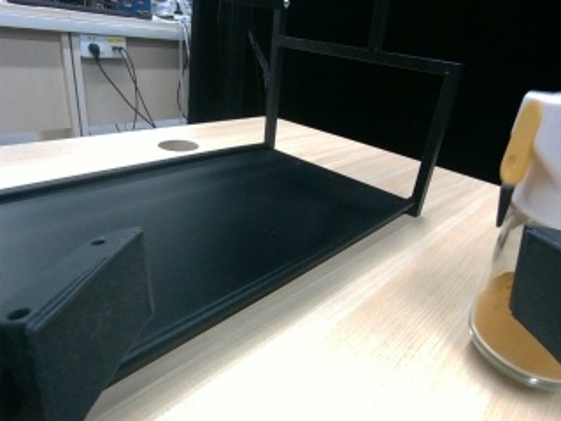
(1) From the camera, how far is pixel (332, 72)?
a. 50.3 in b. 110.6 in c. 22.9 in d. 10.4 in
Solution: a
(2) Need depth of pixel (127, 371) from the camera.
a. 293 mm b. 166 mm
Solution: b
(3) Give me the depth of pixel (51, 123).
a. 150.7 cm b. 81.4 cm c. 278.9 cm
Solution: a
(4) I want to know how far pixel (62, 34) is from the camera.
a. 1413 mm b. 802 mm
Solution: a
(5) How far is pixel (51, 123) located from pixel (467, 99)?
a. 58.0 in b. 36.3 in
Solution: a
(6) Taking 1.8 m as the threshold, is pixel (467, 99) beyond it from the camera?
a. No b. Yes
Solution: a
